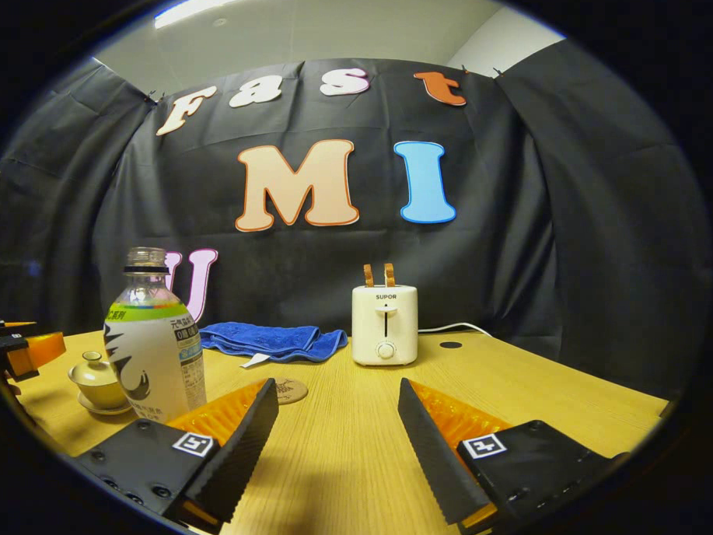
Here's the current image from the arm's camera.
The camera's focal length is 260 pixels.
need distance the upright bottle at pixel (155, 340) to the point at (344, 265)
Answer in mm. My estimate is 632 millimetres.
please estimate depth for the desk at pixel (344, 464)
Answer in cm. About 16.9 centimetres.
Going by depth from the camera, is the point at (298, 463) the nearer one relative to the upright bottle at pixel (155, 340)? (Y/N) N
